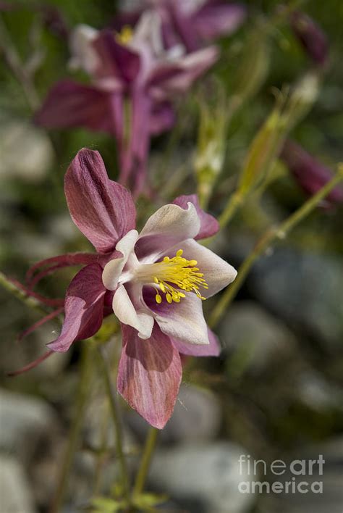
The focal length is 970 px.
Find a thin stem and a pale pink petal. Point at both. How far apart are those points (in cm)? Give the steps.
Thin stem: at (115, 421), depth ≈ 25.8 cm
Pale pink petal: at (149, 375), depth ≈ 22.2 cm
Offset in the image plane ≈ 1.9 cm
Depth offset = 25.8 − 22.2 = 3.6 cm
Total distance = √(offset in the image plane² + depth offset²) = √(1.9² + 3.6²) = 4.1 cm
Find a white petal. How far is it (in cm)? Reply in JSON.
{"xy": [208, 266], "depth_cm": 23.1}
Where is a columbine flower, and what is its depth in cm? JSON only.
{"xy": [142, 284], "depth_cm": 23.2}
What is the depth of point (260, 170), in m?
0.287
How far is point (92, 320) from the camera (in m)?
0.218
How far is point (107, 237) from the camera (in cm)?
22.3
